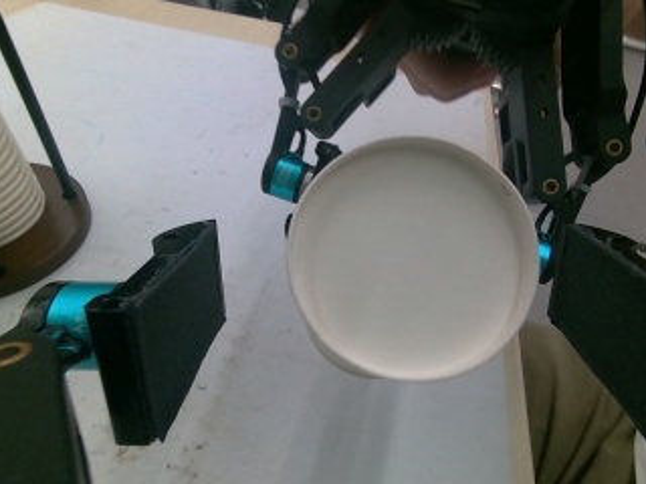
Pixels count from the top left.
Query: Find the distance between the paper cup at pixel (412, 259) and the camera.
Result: It's 9.0 centimetres away.
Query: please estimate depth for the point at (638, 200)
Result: 131.0 centimetres from the camera.
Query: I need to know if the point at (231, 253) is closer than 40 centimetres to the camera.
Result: Yes
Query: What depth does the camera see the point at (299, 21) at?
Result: The point at (299, 21) sits about 14.3 centimetres away.
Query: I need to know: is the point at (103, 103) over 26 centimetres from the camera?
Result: Yes
